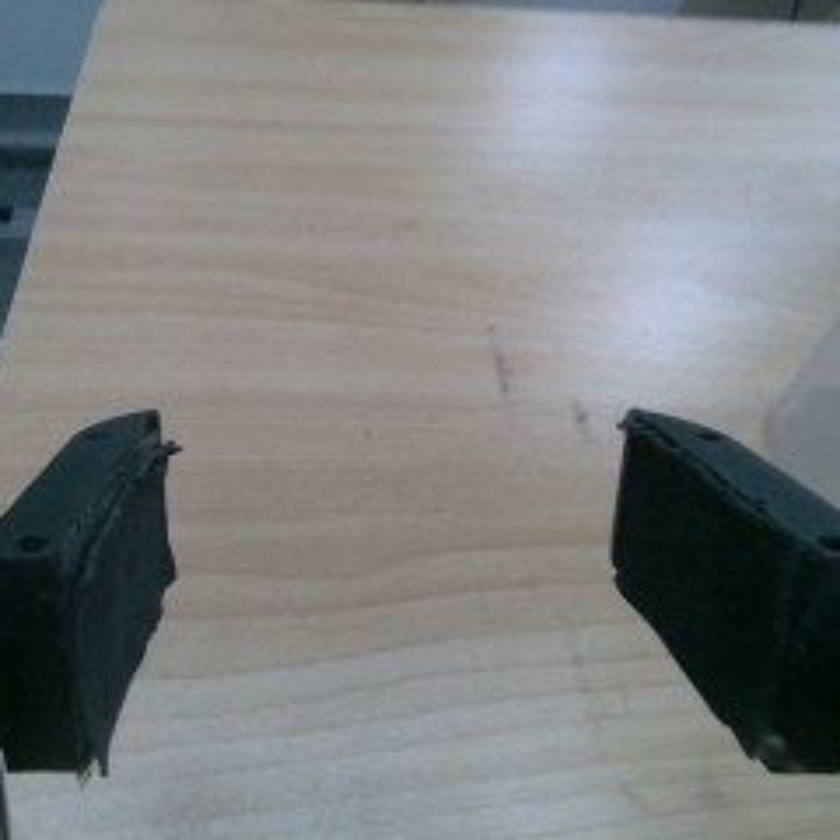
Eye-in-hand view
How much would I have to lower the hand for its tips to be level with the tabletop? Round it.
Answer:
roughly 3 inches
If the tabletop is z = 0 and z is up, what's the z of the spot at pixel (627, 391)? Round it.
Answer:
roughly 0 inches
